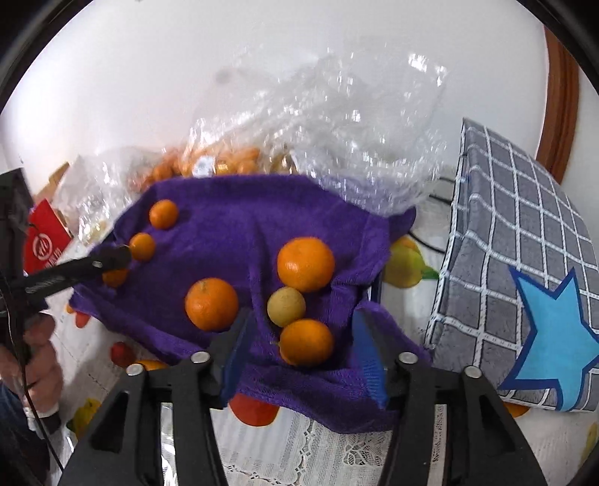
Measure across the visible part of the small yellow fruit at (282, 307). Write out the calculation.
True size ≈ 2.8 cm
Endpoints: (268, 315), (303, 297)
Apparent size = √((303 − 268)² + (315 − 297)²) = 39 px
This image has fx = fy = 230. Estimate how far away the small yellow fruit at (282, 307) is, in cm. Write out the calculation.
Depth = focal length × true size / apparent size = 230 × 2.8 / 39 = 16.5 cm
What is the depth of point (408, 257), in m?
0.20
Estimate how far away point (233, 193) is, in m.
0.27
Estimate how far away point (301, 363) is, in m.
0.12
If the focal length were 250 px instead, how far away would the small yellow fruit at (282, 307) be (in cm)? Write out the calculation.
Depth = focal length × true size / apparent size = 250 × 2.8 / 39 = 17.9 cm
